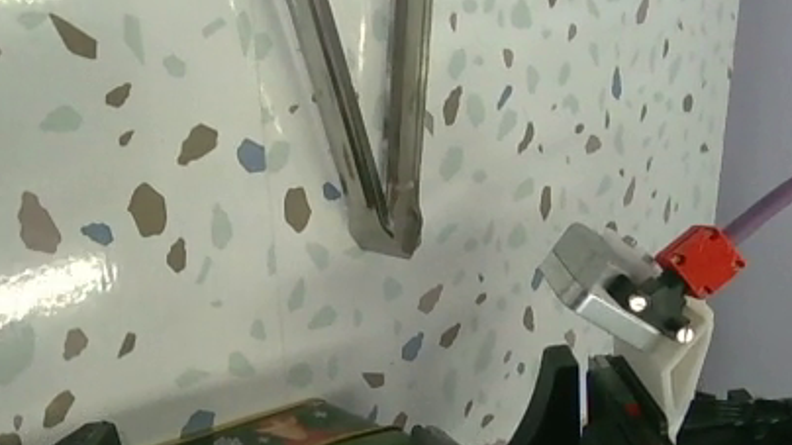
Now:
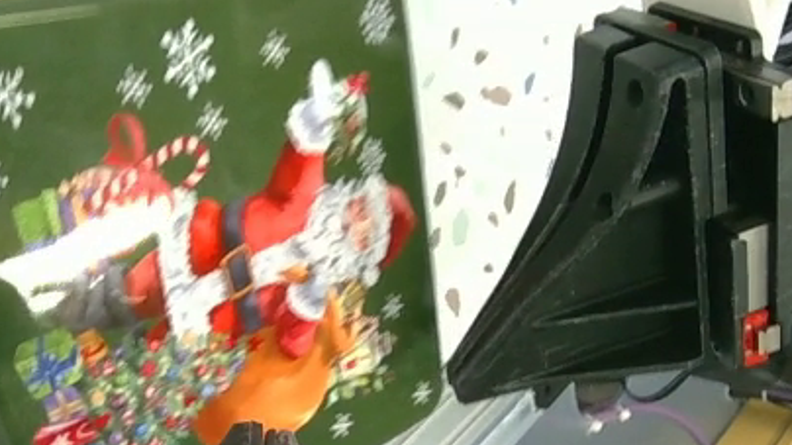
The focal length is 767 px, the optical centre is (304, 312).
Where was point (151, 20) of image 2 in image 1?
out of view
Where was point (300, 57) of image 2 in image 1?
out of view
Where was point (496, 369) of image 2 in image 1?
out of view
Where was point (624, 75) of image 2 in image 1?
moved
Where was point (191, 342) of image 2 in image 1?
out of view
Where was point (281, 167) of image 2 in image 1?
out of view
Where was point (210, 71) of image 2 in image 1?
out of view
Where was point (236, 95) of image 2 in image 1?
out of view
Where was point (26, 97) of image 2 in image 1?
out of view
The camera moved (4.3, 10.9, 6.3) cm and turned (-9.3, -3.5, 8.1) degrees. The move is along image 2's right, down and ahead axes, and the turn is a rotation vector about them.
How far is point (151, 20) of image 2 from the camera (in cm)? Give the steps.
In image 1: out of view, so can't triangulate
Estimated depth ≈ 19.7 cm
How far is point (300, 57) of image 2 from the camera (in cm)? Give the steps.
In image 1: out of view, so can't triangulate
Estimated depth ≈ 23.3 cm
